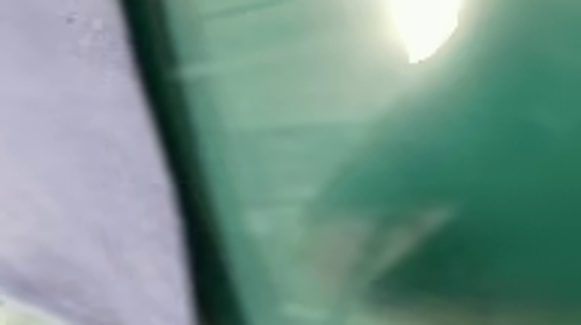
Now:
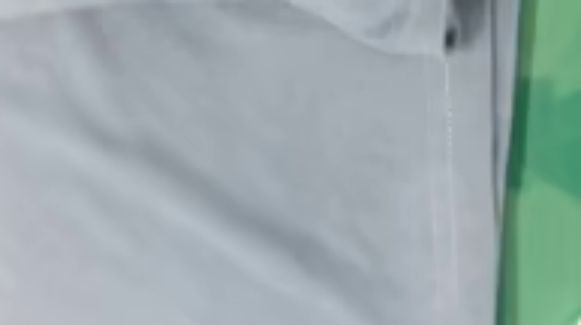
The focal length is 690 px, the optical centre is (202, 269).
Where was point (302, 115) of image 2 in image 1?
out of view
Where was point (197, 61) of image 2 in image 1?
out of view
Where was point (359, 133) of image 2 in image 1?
out of view
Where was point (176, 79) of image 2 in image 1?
out of view
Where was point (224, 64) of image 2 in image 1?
out of view
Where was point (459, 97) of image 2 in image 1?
out of view
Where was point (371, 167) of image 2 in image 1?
out of view
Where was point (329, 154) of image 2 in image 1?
out of view
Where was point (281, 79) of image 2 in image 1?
out of view
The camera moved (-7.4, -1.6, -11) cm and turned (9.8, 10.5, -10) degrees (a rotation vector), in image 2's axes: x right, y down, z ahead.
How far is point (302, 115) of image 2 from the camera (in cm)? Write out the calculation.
In image 1: out of view, so can't triangulate
Depth by eye ≈ 25.9 cm
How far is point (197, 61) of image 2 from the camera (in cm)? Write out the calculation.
In image 1: out of view, so can't triangulate
Depth by eye ≈ 27.3 cm
